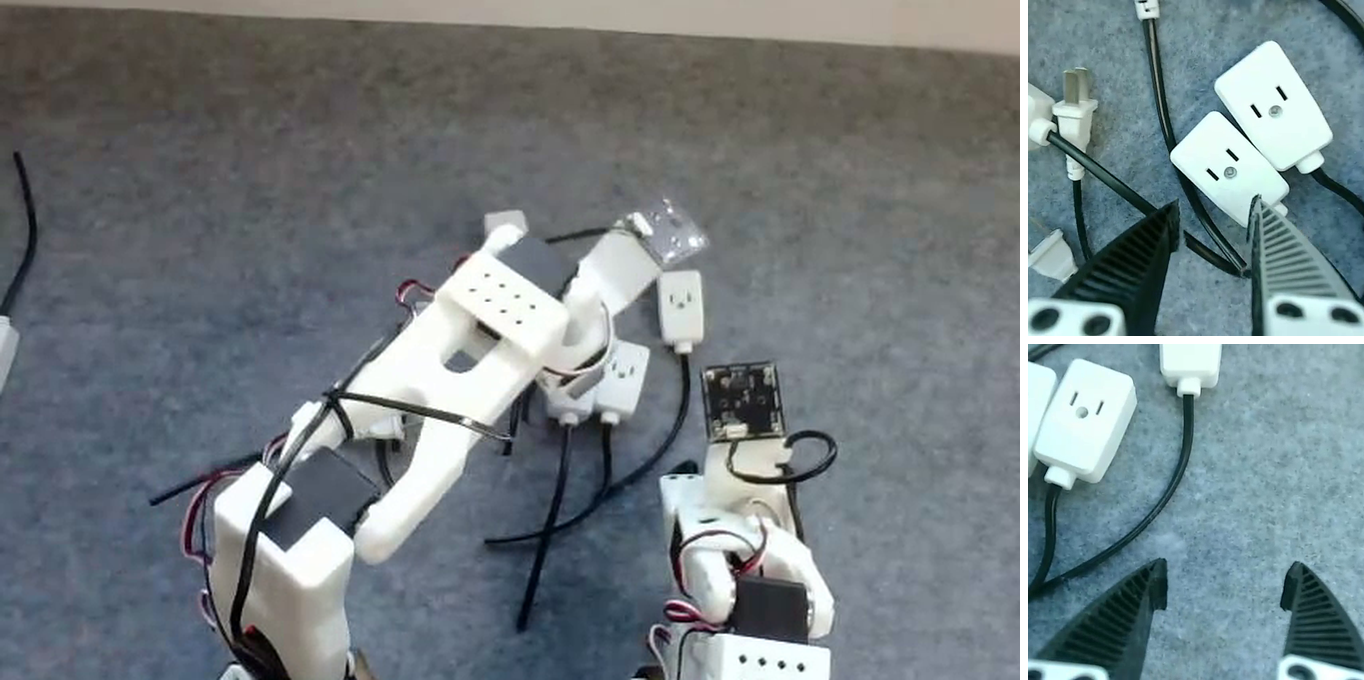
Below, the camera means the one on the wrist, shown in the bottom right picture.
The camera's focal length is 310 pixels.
How far does the camera sit from the point at (1325,570) in centimeters? A rough figure will do. Answer in JSON. Answer: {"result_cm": 16}
What's the depth to the point at (1186,501) in centimeters? A rough figure will do. Answer in JSON. Answer: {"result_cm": 16}
From this vantage point, how far off is the point at (1089,523) in centimeters? A rough figure will do. Answer in JSON. Answer: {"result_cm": 15}
